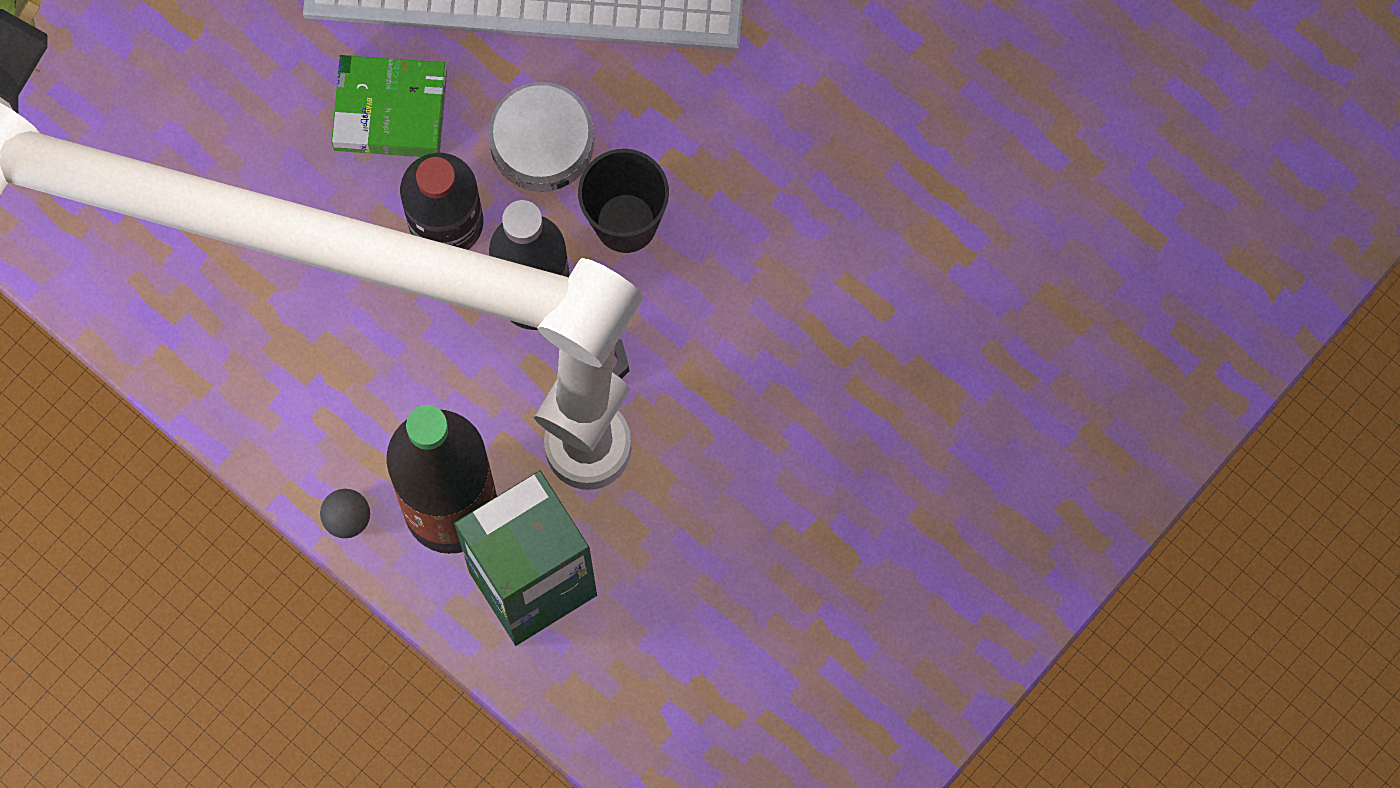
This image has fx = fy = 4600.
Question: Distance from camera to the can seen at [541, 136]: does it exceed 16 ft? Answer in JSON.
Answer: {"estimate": false}

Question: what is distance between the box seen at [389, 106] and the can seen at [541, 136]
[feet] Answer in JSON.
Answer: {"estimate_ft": 0.4}

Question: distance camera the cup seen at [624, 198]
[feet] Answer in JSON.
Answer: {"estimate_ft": 12.3}

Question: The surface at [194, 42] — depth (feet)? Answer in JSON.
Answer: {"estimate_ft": 12.4}

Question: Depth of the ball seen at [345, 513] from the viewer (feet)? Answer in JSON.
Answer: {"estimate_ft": 12.0}

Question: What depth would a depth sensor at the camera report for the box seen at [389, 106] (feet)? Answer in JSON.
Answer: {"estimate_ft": 12.2}

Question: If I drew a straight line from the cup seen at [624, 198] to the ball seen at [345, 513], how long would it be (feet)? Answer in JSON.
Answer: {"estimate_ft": 1.1}

